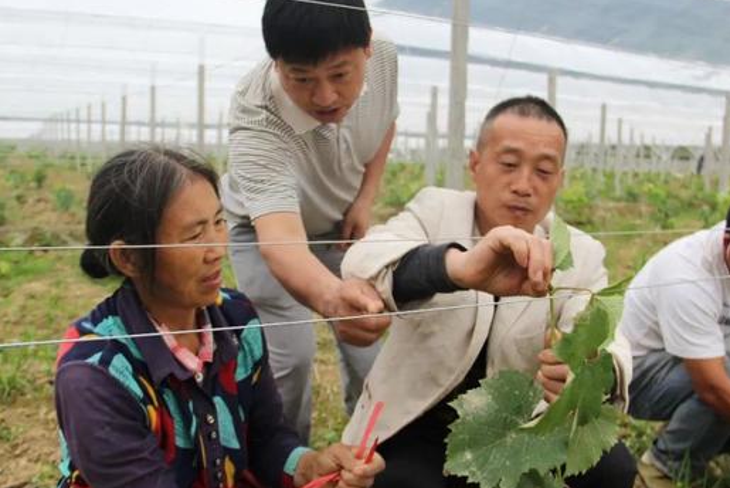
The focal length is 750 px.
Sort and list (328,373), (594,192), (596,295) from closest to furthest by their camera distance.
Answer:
(596,295) → (328,373) → (594,192)

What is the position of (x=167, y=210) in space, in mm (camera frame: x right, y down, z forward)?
(-287, -49, 1093)

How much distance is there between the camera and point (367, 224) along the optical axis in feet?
5.65

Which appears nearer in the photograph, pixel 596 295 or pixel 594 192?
pixel 596 295

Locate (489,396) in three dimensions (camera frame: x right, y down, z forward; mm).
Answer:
(168, 205, 1023)

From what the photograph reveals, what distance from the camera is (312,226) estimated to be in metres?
1.66

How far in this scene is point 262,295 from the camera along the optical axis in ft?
5.33

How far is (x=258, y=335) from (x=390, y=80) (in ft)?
1.95

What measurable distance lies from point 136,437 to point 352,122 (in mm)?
748

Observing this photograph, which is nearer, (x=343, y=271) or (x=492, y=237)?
(x=492, y=237)

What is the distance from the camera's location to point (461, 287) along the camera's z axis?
110 centimetres

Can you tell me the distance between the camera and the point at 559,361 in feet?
3.69

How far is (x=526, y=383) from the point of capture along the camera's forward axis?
3.40ft

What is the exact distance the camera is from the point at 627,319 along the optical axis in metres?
2.14

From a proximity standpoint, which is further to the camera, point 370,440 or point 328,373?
point 328,373

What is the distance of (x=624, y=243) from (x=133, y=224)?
4164mm

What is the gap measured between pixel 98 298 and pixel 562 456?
8.33 feet

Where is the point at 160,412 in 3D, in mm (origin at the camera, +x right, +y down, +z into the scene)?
(-301, 248, 1114)

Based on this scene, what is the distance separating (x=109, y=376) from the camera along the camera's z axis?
105 centimetres

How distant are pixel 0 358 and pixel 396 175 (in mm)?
7254

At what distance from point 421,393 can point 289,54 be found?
639 mm

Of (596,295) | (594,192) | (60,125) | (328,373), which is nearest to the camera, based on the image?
(596,295)

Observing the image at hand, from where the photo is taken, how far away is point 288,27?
119 centimetres
